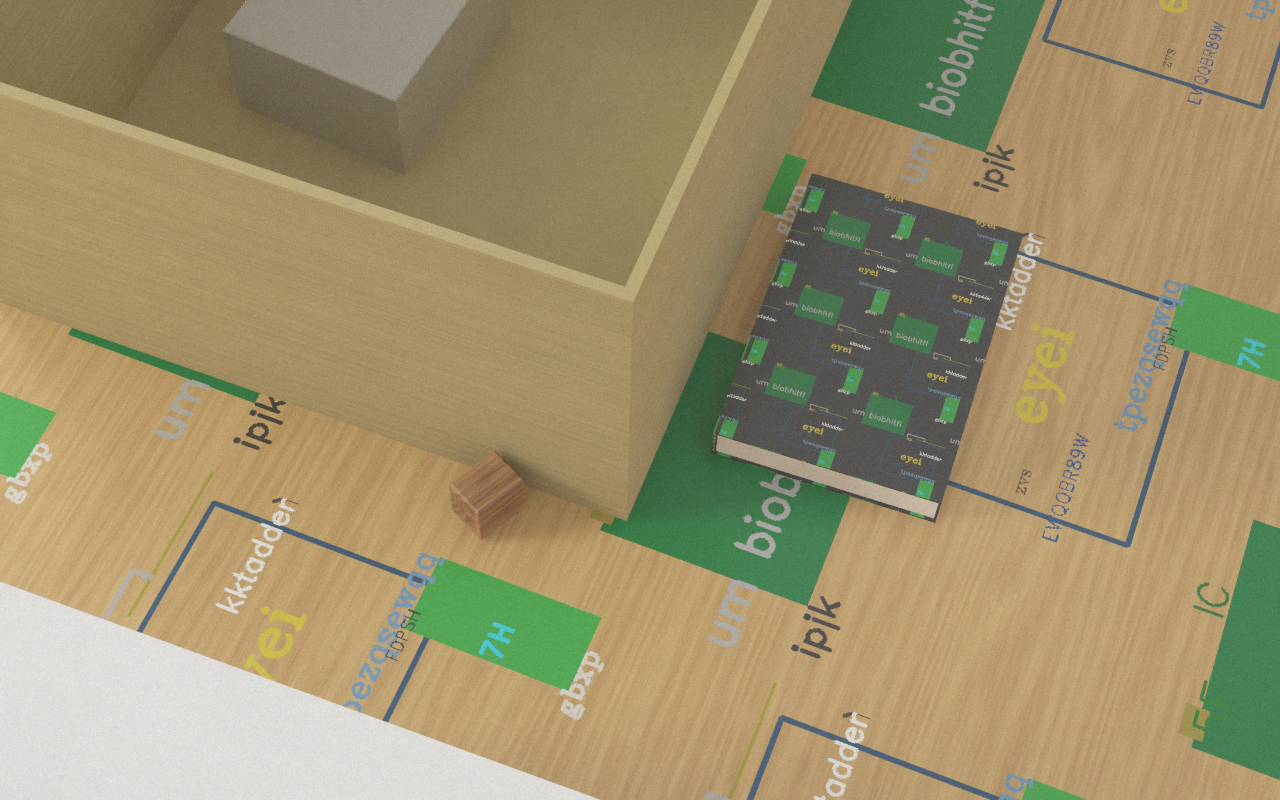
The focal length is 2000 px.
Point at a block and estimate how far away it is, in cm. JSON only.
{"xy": [487, 495], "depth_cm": 108.3}
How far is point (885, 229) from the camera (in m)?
1.190
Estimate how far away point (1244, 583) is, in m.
1.101
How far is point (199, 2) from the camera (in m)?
1.297
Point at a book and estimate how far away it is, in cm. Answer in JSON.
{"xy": [868, 347], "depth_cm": 114.8}
